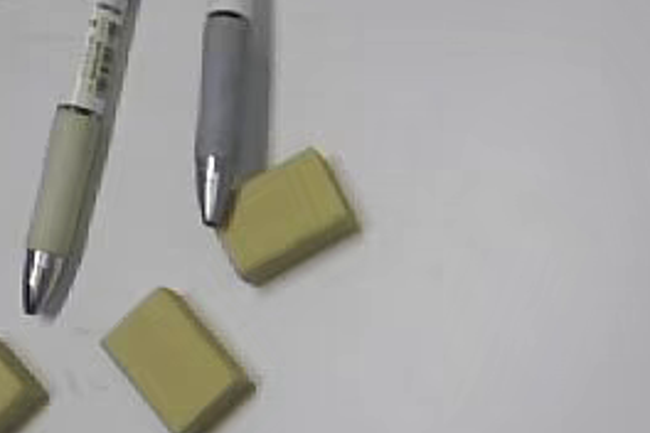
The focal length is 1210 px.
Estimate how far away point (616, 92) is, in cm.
28.2
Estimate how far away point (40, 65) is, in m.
0.31
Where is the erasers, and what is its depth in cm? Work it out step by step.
Position in the image: (176, 360)
Opposite edges: (132, 311), (223, 418)
Apparent span = √((223 − 132)² + (418 − 311)²) = 140 px
Physical span ≈ 3.3 cm
Distance from the camera = focal length × physical span ÷ apparent span = 1210 × 3.3 ÷ 140 = 28.5 cm
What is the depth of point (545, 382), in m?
0.27
